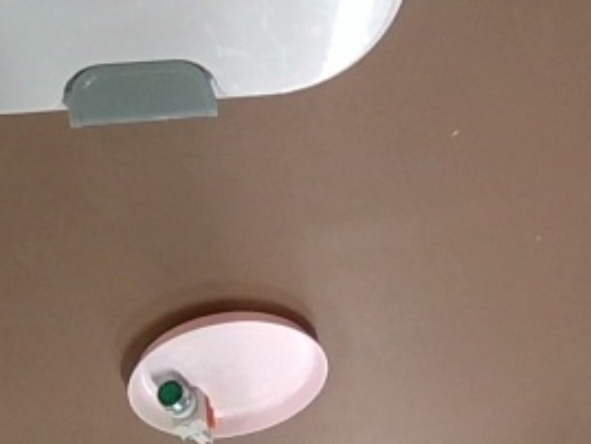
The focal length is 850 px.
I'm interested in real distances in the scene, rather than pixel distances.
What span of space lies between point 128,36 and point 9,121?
0.784 feet

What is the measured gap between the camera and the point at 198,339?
75.6cm

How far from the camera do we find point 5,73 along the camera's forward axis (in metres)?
0.36

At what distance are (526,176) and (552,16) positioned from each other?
0.509 feet

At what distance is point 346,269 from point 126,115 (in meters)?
0.38

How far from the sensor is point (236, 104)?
0.59 meters

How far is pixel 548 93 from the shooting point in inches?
24.88

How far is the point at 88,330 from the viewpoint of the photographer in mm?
735

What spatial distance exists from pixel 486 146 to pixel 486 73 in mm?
72

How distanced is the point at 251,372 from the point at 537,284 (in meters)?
0.29

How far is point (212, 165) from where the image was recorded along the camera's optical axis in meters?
0.63

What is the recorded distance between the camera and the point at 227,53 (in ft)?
1.23

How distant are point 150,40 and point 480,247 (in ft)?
1.49

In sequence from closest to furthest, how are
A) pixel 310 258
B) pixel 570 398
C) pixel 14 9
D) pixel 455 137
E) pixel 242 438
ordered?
pixel 14 9 < pixel 455 137 < pixel 310 258 < pixel 242 438 < pixel 570 398

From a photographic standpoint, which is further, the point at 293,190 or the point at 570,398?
the point at 570,398

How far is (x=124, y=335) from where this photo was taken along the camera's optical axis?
2.455 ft

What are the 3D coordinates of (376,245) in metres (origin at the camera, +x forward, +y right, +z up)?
(0.721, 0.070, -0.020)

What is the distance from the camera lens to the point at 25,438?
831 millimetres

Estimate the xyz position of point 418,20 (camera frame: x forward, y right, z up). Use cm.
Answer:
(56.8, 8.3, 13.4)

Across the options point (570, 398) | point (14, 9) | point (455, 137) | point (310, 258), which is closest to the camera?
point (14, 9)

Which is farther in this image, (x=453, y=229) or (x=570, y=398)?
(x=570, y=398)

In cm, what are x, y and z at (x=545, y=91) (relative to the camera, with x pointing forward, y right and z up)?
(63.0, 18.9, 9.8)
